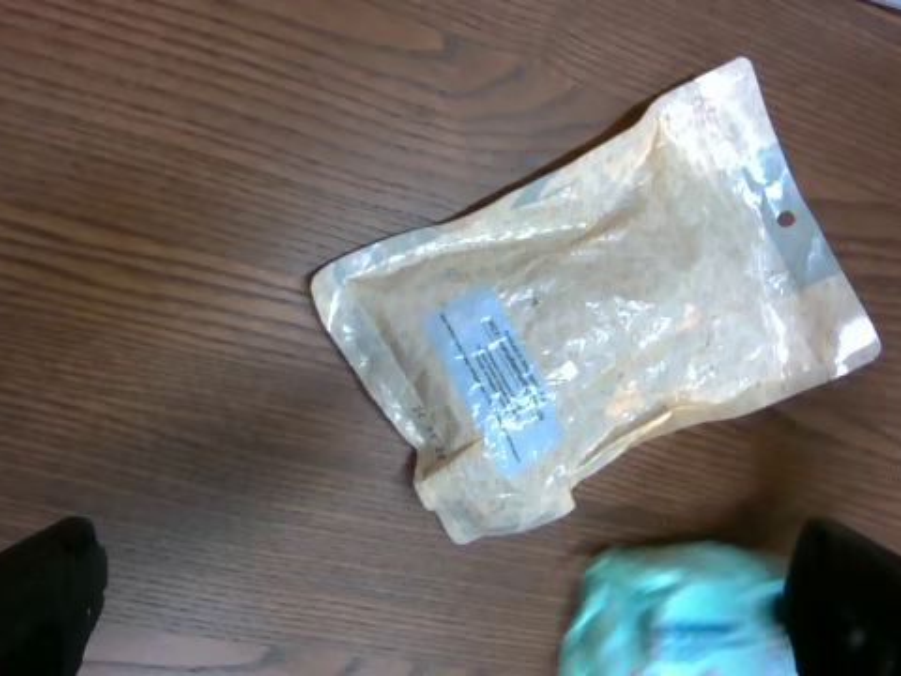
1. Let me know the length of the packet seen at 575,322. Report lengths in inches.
About 8.7 inches.
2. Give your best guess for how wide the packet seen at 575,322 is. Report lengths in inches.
About 5.2 inches.
